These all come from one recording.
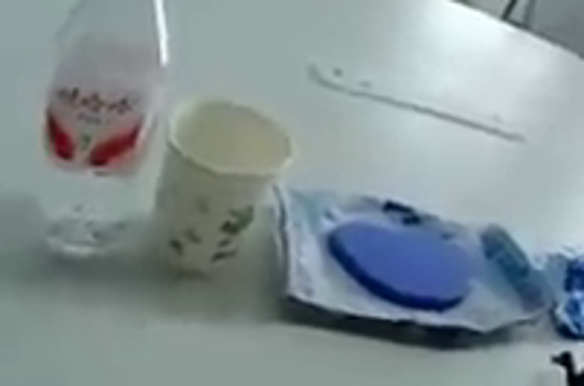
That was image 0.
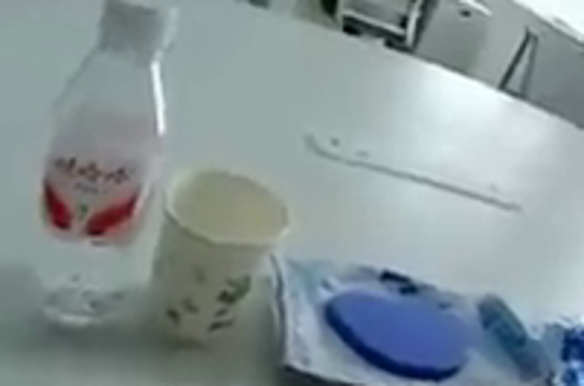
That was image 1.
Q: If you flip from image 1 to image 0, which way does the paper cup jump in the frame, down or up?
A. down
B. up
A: B.
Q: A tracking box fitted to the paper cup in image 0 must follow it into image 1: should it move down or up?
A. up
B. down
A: B.
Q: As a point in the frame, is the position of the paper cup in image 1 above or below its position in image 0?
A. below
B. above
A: A.
